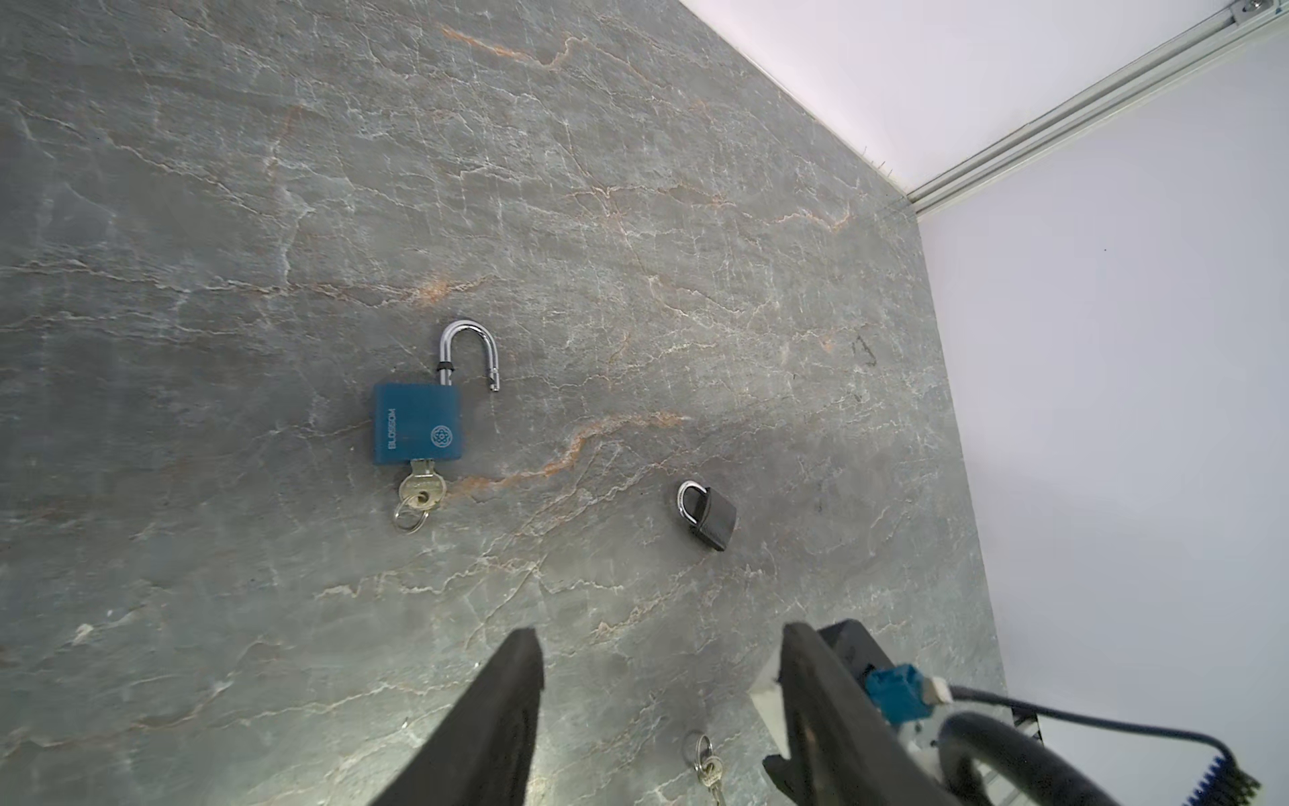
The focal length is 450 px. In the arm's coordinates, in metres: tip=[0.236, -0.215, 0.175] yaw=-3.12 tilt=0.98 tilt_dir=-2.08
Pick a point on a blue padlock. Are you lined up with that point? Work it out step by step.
Blue padlock: pixel (418, 410)
Where the gripper would land, going straight down: (439, 607)
Gap right in the image: about -0.025 m
Gap up in the image: about 0.083 m
Image right, in the arm's axes = (cos(yaw), sin(yaw)) = (cos(-3.12), sin(-3.12)) = (-1.000, -0.022)
Image up, in the arm's axes = (-sin(yaw), cos(yaw)) = (0.022, -1.000)
Move = gap right * image right + gap up * image up = -0.025 * (-1.000, -0.022) + 0.083 * (0.022, -1.000) = (0.027, -0.082) m
Target = tip + move = (0.236, -0.215) + (0.027, -0.082) = (0.263, -0.297) m
Length of the move = sqrt(0.027^2 + (-0.082)^2) = 0.086 m
Lined up (within 0.02 m)? 0.086 >= 0.02, so no
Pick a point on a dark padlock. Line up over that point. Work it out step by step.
Dark padlock: pixel (713, 524)
Where the gripper would land, going straight down: (439, 607)
Gap right in the image: about 0.167 m
Gap up in the image: about 0.042 m
Image right, in the arm's axes = (cos(yaw), sin(yaw)) = (cos(-3.12), sin(-3.12)) = (-1.000, -0.022)
Image up, in the arm's axes = (-sin(yaw), cos(yaw)) = (0.022, -1.000)
Move = gap right * image right + gap up * image up = 0.167 * (-1.000, -0.022) + 0.042 * (0.022, -1.000) = (-0.166, -0.046) m
Target = tip + move = (0.236, -0.215) + (-0.166, -0.046) = (0.070, -0.261) m
Length of the move = sqrt((-0.166)^2 + (-0.046)^2) = 0.172 m
Lined up before moving (within 0.02 m)? 0.172 >= 0.02, so no
